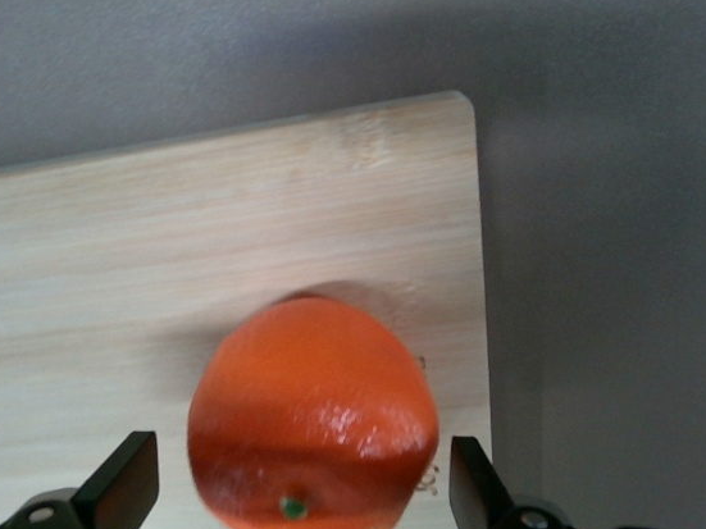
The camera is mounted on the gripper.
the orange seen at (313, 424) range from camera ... 12.2 centimetres.
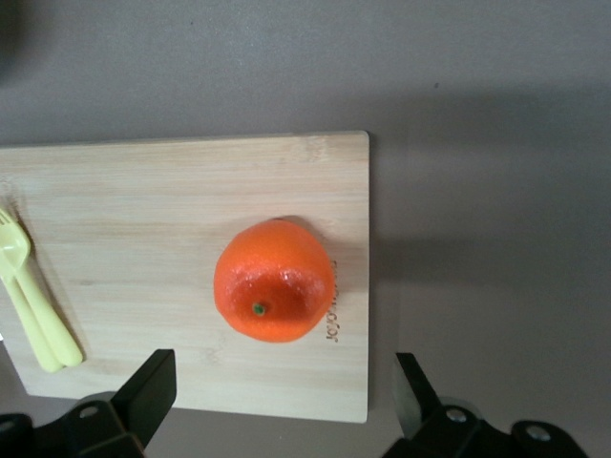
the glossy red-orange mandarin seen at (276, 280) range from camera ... 20.6 centimetres.
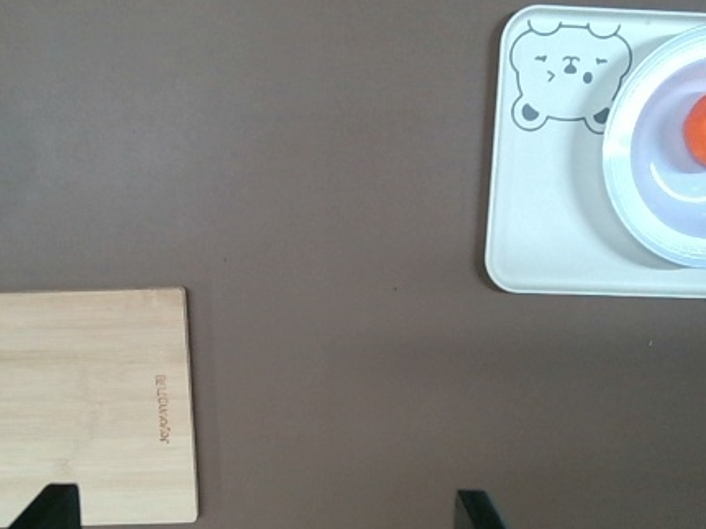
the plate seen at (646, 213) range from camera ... 63.5 centimetres.
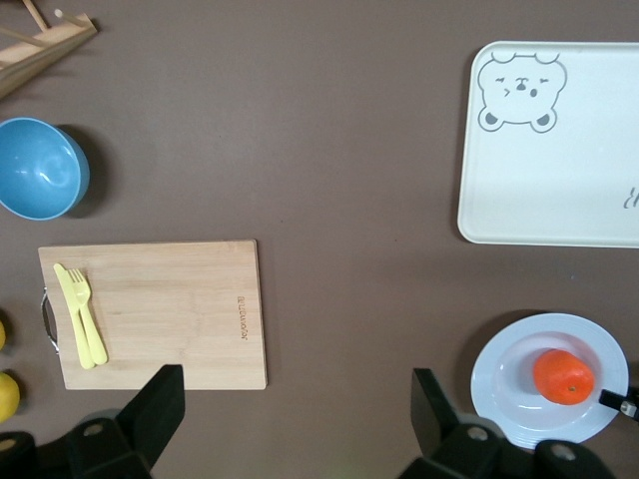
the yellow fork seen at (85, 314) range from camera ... 58.6 centimetres.
